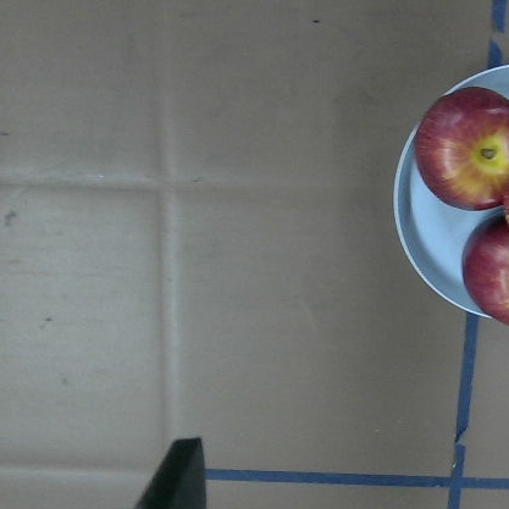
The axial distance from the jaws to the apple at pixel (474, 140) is 19 cm.
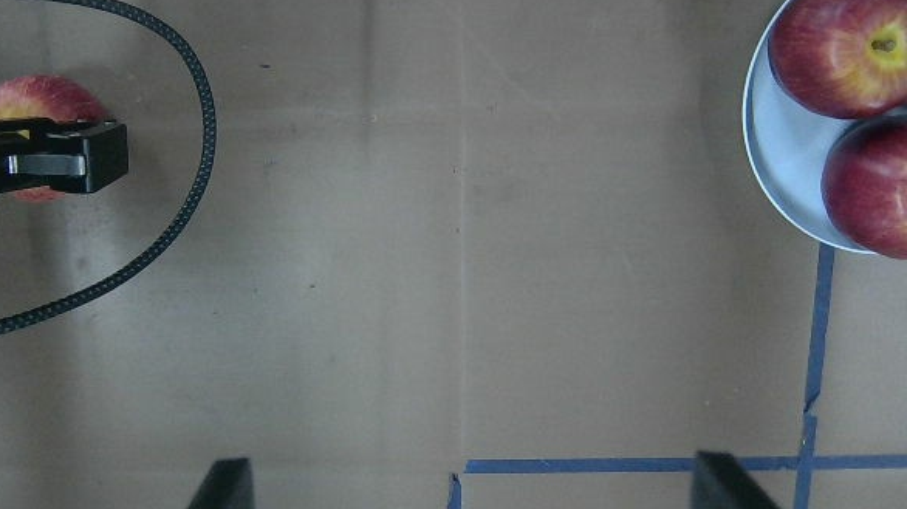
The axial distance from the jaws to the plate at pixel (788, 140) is 29 cm.
